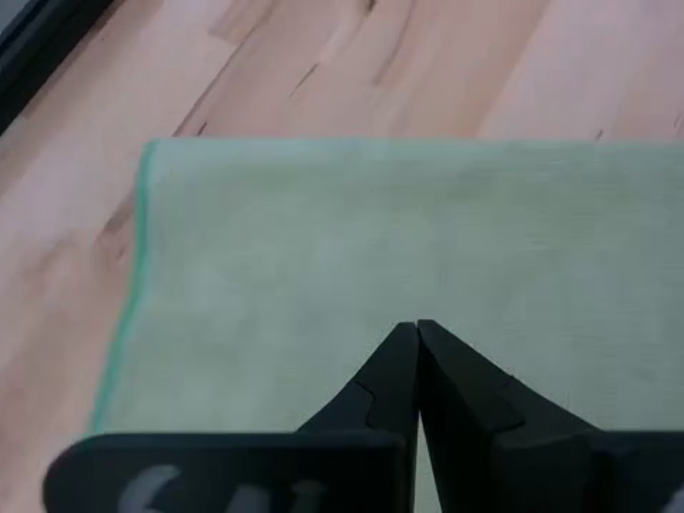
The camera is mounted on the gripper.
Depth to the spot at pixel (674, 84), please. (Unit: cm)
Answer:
Approx. 17.3 cm
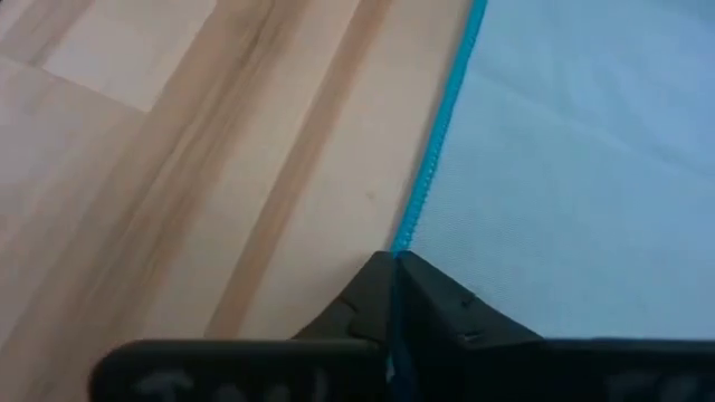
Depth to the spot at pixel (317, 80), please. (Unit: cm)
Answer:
Approx. 10.9 cm
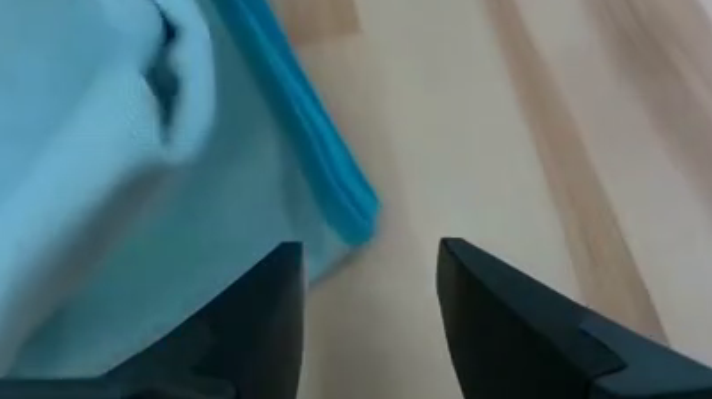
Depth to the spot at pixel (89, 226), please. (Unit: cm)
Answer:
Approx. 10.8 cm
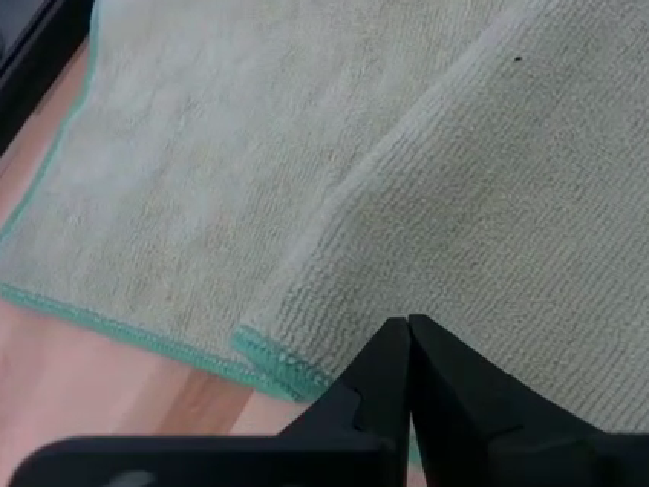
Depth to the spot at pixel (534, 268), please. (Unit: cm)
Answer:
Approx. 12.5 cm
